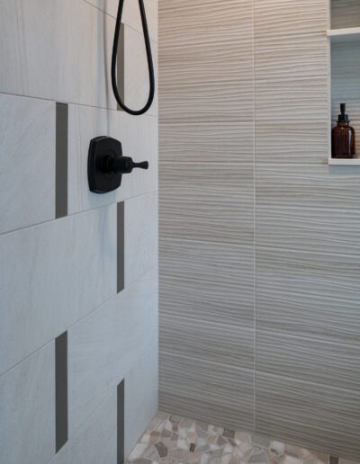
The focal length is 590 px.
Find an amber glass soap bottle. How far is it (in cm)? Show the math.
Position in the image: (343, 137)
Opposite edges: (342, 157), (343, 103)
Size in the image = sqrt((343 - 342)^2 + (157 - 103)^2) = 54 px
Real size: about 17.9 cm
Distance = focal length * real size / size in the image = 590 * 17.9 / 54 = 195.6 cm
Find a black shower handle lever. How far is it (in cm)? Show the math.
Position in the image: (108, 165)
Opposite edges: (103, 192), (113, 138)
Size in the image = sqrt((113 - 103)^2 + (192 - 138)^2) = 55 px
Real size: about 16.2 cm
Distance = focal length * real size / size in the image = 590 * 16.2 / 55 = 173.8 cm
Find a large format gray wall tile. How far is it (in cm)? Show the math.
Position in the image: (110, 345)
Opposite edges: (70, 433), (155, 270)
Size in the image = sqrt((155 - 70)^2 + (433 - 270)^2) = 184 px
Real size: about 57.4 cm
Distance = focal length * real size / size in the image = 590 * 57.4 / 184 = 184.1 cm
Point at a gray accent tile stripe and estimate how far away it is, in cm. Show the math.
Position in the image: (61, 389)
Opposite edges: (57, 451), (64, 332)
Size in the image = sqrt((64 - 57)^2 + (451 - 332)^2) = 119 px
Real size: about 32.9 cm
Distance = focal length * real size / size in the image = 590 * 32.9 / 119 = 163.1 cm
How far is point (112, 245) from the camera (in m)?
1.855
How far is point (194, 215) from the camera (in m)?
2.143
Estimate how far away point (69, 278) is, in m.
1.649
